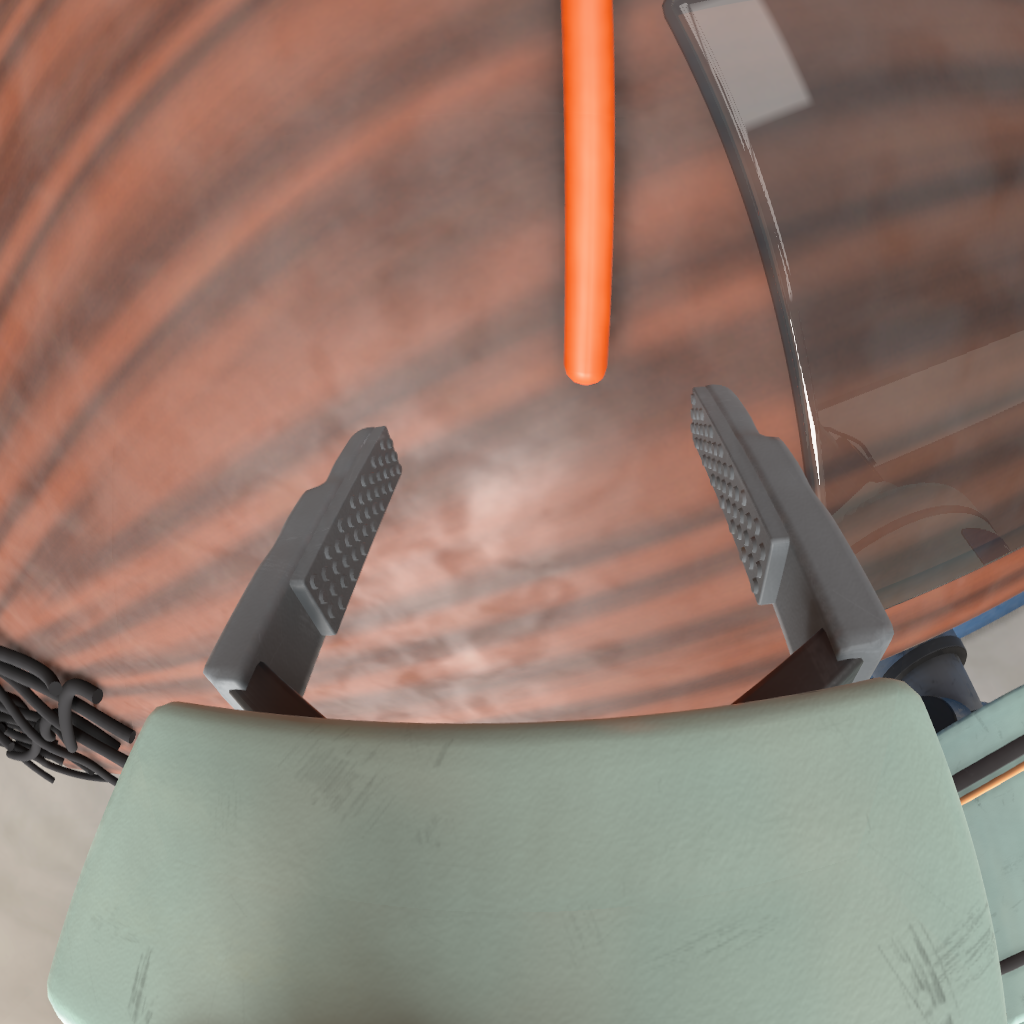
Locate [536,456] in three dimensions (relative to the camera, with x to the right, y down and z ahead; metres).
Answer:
(0.008, -0.019, 0.175)

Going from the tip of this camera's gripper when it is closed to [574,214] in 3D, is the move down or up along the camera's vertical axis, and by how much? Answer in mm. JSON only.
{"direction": "up", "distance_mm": 54}

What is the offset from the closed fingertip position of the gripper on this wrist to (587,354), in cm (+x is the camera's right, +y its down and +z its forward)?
(1.4, -2.2, 0.5)

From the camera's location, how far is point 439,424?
6.65 inches

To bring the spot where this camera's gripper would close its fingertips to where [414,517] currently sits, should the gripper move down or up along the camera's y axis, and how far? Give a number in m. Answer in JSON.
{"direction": "down", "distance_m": 0.024}

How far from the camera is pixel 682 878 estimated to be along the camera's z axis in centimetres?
2.8

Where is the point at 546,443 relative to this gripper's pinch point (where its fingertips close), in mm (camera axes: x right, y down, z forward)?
(5, -1, 38)

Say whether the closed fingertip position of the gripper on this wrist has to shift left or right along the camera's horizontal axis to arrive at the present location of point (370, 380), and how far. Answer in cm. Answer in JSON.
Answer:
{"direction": "left", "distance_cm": 5.4}

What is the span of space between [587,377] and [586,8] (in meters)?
0.104

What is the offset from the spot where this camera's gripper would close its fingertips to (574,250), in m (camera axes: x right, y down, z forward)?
(0.009, -0.047, -0.012)

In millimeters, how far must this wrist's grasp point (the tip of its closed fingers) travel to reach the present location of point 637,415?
46

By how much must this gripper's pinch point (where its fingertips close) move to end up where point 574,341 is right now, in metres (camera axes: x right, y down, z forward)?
(0.010, -0.026, 0.004)

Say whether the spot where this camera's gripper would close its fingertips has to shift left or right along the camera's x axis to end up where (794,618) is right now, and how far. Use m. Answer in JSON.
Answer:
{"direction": "right", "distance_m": 0.039}

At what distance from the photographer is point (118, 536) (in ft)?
0.711

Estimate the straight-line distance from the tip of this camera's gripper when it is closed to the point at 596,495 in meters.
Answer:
0.058

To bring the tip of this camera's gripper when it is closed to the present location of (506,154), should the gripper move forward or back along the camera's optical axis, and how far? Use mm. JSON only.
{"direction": "back", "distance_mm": 18}

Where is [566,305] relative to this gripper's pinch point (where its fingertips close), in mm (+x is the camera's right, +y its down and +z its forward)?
(8, -36, 0)

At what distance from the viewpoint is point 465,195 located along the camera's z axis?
0.402 feet
